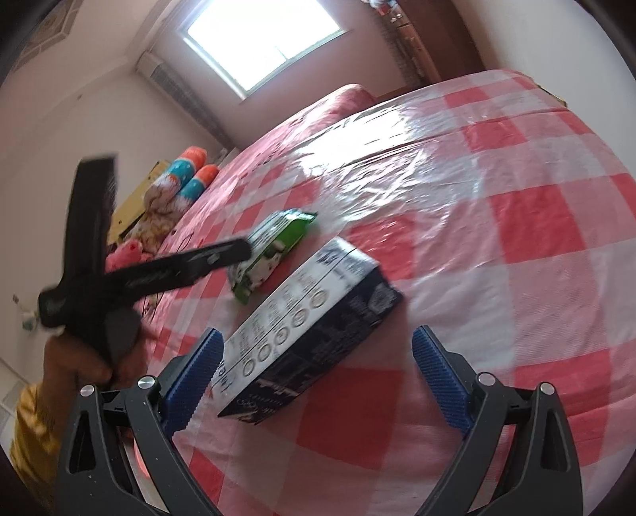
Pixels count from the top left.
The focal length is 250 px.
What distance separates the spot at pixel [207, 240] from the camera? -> approx. 433 millimetres
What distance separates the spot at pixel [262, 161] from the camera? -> approx. 1033 millimetres
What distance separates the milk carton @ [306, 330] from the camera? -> approx. 117 millimetres
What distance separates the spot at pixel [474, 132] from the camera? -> approx. 175 millimetres
